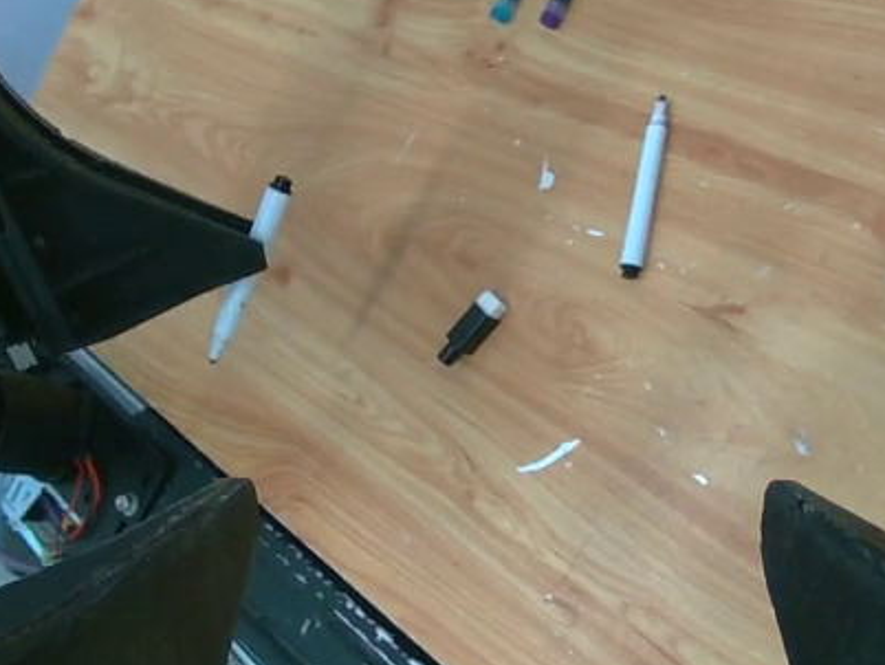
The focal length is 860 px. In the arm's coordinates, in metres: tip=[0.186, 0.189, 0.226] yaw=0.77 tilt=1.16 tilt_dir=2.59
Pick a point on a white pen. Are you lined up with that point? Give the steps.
White pen: at (278, 197)
Going straight down, the gripper lands at: (767, 545)
Offset right in the image ≈ -0.158 m
Offset up in the image ≈ 0.135 m
Image right, in the arm's axes = (cos(yaw), sin(yaw)) = (cos(0.77), sin(0.77)) = (0.718, 0.696)
Image up, in the arm's axes = (-sin(yaw), cos(yaw)) = (-0.696, 0.718)
Move = offset right * image right + offset up * image up = -0.158 * (0.718, 0.696) + 0.135 * (-0.696, 0.718) = (-0.207, -0.013) m
New position = tip + move = (0.186, 0.189) + (-0.207, -0.013) = (-0.021, 0.176) m
Length of the move = sqrt((-0.207)^2 + (-0.013)^2) = 0.207 m
Lined up (within 0.02 m)? 0.207 >= 0.02, so no
